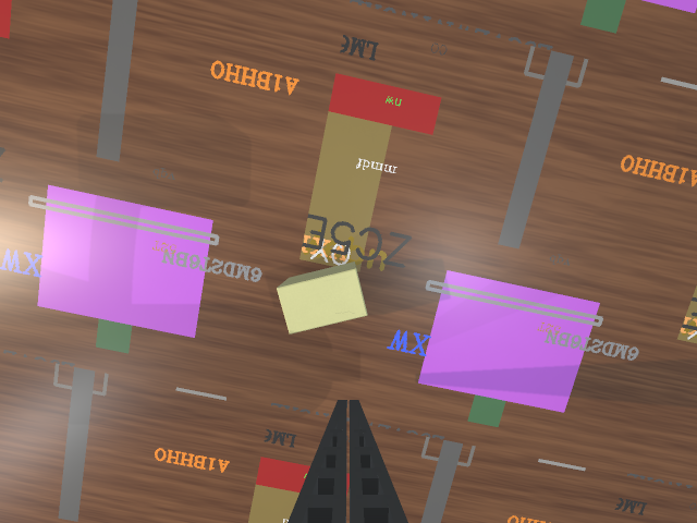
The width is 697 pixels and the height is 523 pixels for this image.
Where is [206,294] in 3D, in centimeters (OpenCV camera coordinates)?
(-7.4, 1.7, 14.4)

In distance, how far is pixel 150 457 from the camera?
155 millimetres

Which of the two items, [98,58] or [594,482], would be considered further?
[594,482]

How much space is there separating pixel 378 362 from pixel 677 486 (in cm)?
18.7

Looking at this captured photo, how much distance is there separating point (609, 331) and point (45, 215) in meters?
0.297

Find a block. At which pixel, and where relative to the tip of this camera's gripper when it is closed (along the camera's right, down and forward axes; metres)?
(321, 298), offset (-0.011, -0.050, -0.008)

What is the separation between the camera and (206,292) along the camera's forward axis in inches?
5.68

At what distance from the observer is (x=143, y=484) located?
0.157 m

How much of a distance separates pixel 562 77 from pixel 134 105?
20.6 cm

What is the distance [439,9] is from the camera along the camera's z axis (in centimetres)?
12.9

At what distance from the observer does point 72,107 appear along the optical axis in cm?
13.4

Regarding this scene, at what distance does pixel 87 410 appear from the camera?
15.2 centimetres

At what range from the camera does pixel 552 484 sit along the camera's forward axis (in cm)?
15.8

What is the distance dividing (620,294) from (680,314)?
3.4cm

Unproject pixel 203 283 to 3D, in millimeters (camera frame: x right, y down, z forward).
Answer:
(-75, 12, 144)

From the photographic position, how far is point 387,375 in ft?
0.492
